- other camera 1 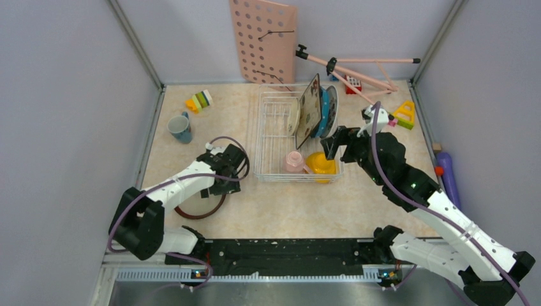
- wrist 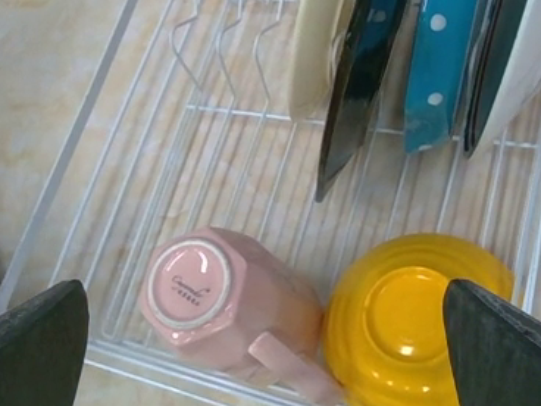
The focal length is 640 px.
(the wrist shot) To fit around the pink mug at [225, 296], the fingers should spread 66 mm.
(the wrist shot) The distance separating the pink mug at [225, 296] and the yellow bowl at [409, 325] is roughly 103 mm.
